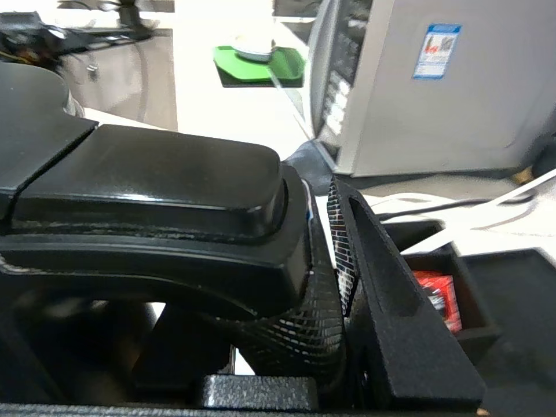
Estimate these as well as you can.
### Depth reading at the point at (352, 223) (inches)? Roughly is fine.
I'd say 4 inches.

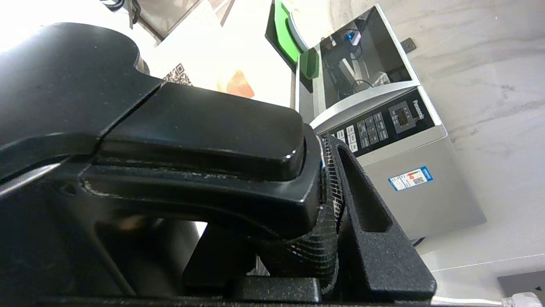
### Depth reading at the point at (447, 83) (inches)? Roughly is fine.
I'd say 34 inches.

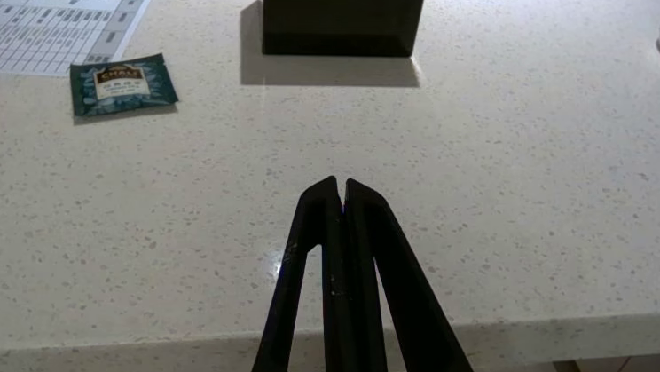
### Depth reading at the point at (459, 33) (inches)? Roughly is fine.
I'd say 22 inches.

